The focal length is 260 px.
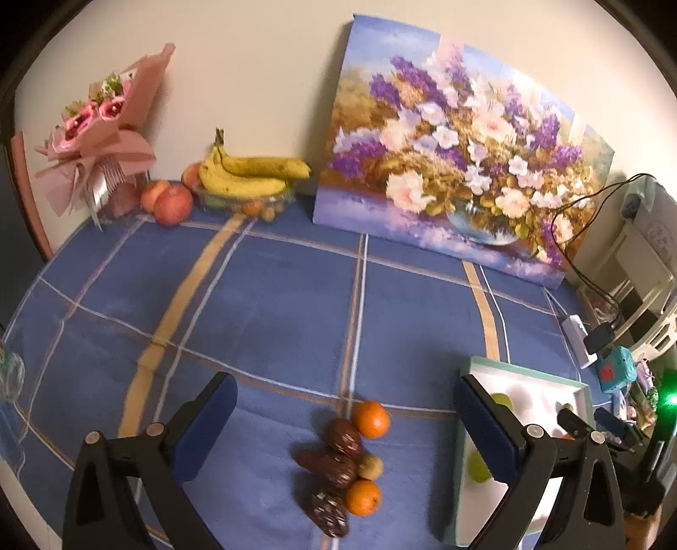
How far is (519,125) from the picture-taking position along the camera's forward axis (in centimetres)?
28.9

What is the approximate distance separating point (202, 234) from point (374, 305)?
29.8 centimetres

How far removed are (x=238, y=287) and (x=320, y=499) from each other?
266mm

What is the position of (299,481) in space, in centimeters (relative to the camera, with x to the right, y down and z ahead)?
(-3.9, 17.0, 19.4)

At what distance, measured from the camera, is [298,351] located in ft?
0.929

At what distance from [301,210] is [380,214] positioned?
0.487ft

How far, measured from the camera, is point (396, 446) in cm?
23.2

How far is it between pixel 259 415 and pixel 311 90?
0.492m

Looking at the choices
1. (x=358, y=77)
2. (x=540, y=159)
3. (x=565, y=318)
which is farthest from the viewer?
(x=565, y=318)

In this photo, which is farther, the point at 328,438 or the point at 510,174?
the point at 510,174

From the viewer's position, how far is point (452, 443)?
239mm

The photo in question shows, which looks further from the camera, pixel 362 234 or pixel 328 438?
pixel 362 234

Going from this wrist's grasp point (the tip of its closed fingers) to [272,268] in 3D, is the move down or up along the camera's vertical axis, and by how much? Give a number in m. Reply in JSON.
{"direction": "up", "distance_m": 0.076}

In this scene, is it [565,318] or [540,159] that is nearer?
[540,159]

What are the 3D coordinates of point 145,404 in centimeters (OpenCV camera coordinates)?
(-20.8, 11.4, 20.0)

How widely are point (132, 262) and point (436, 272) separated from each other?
1.647ft

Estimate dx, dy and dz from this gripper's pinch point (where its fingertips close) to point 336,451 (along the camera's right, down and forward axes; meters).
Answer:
(-0.005, 0.104, 0.074)

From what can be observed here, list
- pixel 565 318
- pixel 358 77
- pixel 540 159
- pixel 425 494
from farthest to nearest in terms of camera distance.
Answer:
pixel 565 318
pixel 540 159
pixel 358 77
pixel 425 494

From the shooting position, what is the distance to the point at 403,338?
31.8cm

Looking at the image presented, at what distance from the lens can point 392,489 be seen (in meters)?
0.200

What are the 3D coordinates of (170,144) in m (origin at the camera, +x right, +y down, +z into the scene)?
(-0.373, -0.332, 0.401)

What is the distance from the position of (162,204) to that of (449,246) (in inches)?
20.47

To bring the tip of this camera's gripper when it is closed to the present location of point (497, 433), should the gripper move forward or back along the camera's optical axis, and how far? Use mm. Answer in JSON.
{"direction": "back", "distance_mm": 64}

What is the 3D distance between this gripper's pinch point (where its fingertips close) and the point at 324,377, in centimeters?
14.9

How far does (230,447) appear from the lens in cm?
20.1

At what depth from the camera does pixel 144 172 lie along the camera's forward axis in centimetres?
37.0

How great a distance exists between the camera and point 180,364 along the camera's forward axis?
0.240 meters
